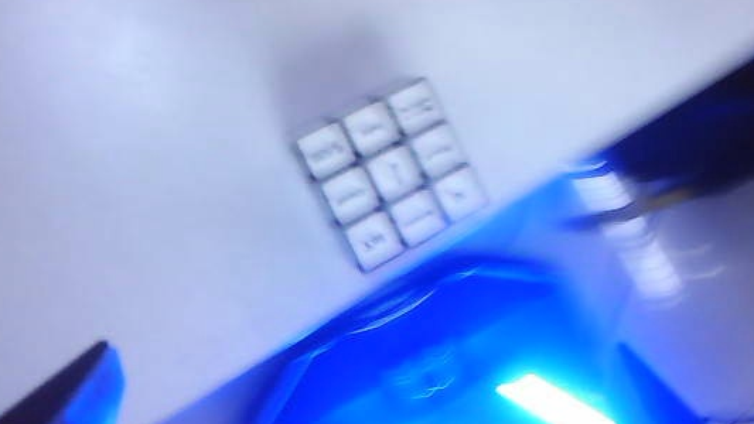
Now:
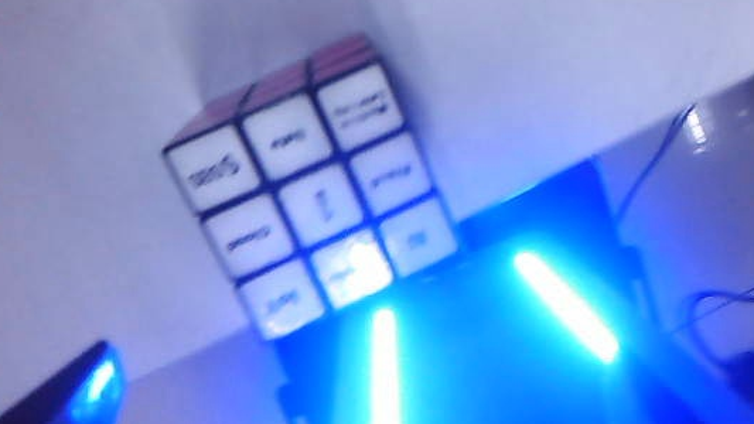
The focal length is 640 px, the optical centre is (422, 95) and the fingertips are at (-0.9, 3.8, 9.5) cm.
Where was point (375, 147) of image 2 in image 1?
[427, 132]
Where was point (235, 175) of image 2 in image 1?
[340, 154]
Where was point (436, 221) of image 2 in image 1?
[470, 183]
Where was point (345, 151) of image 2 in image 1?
[408, 136]
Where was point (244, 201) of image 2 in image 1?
[345, 171]
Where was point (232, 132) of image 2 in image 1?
[338, 126]
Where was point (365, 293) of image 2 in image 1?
[429, 235]
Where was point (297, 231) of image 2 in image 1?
[381, 191]
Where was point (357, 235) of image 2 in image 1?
[419, 193]
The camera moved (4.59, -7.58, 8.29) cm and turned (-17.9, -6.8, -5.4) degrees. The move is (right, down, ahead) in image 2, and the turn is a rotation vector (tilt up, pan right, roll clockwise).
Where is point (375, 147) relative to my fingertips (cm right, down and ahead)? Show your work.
In image 1: (427, 132)
Lens distortion: small
With the camera's turn undone = (427, 132) rotated by (17.9, 6.8, 5.4) degrees = (511, -68)
Parallax in y = -68 − 147 = -215 px
Pixels from centre = -68 − 95 = -163 px
Depth = (focal length × move down − pixels from centre × move ahead) / parallax = (640 × (-7.58) − (-163) × 8.29) / (-215) = (-4851.2 − (-1351.27)) / (-215) = -3499.93 / (-215) = 16.3 cm
Right of the camera = (x − centre x) × depth / focal length = (375 − 422) × 16.3 / 640 = -1.2 cm
Down from the camera = (y − centre y) × depth / focal length = (147 − 95) × 16.3 / 640 = 1.3 cm
Offset = (right, down, depth) − fingertips = (-1.2, 1.3, 16.3) − (-0.9, 3.8, 9.5) = (-0.3, -2.5, 6.8) cm
Between the fingers? no
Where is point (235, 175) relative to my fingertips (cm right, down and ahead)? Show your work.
In image 1: (340, 154)
Lens distortion: small
With the camera's turn undone = (340, 154) rotated by (17.9, 6.8, 5.4) degrees = (420, -53)
Parallax in y = -53 − 175 = -228 px
Pixels from centre = -53 − 95 = -148 px
Depth = (focal length × move down − pixels from centre × move ahead) / parallax = (640 × (-7.58) − (-148) × 8.29) / (-228) = (-4851.2 − (-1226.92)) / (-228) = -3624.28 / (-228) = 15.9 cm
Right of the camera = (x − centre x) × depth / focal length = (235 − 422) × 15.9 / 640 = -4.6 cm
Down from the camera = (y − centre y) × depth / focal length = (175 − 95) × 15.9 / 640 = 2.0 cm
Offset = (right, down, depth) − fingertips = (-4.6, 2.0, 15.9) − (-0.9, 3.8, 9.5) = (-3.7, -1.8, 6.4) cm
Between the fingers? no
